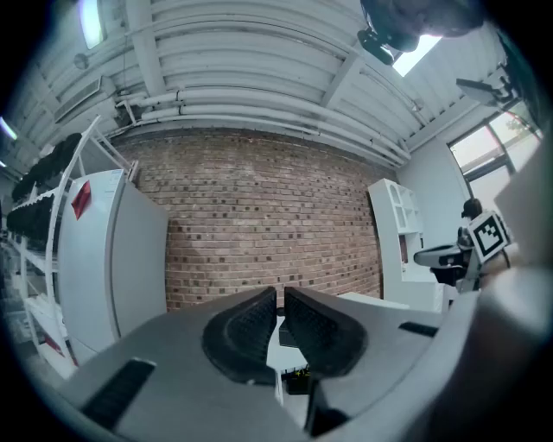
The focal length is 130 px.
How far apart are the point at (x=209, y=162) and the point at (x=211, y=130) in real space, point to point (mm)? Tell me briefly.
I'd say 473 millimetres.

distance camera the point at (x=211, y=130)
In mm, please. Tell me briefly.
It's about 1177 millimetres away.

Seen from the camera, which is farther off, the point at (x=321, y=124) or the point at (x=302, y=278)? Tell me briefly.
I'd go with the point at (x=321, y=124).

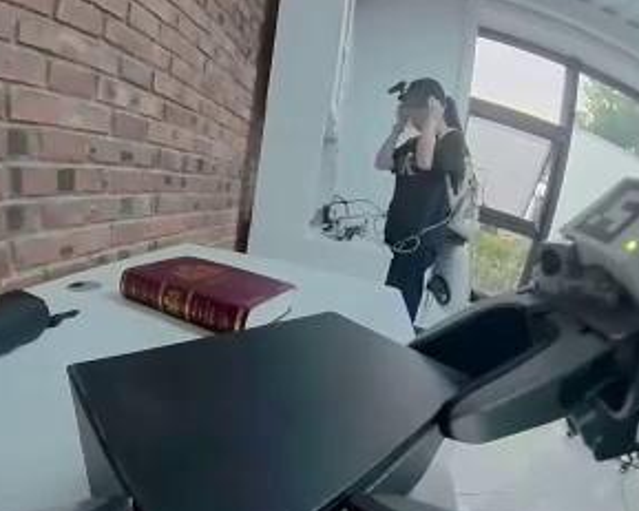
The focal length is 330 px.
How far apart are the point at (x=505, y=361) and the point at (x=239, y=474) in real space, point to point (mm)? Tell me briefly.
I'd say 212 millimetres.

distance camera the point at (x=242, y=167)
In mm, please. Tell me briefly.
It's about 1358 millimetres away.

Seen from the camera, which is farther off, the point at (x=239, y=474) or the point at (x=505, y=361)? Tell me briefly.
I'd go with the point at (x=505, y=361).

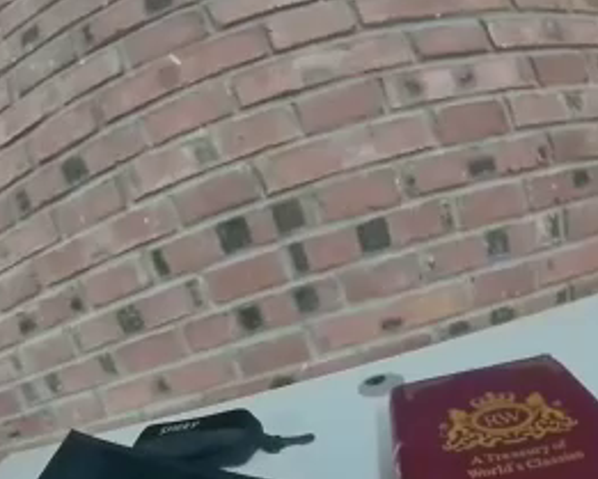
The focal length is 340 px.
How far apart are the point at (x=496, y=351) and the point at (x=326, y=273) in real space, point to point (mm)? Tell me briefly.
I'd say 248 millimetres.

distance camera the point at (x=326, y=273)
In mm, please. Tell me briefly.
It's about 477 millimetres away.

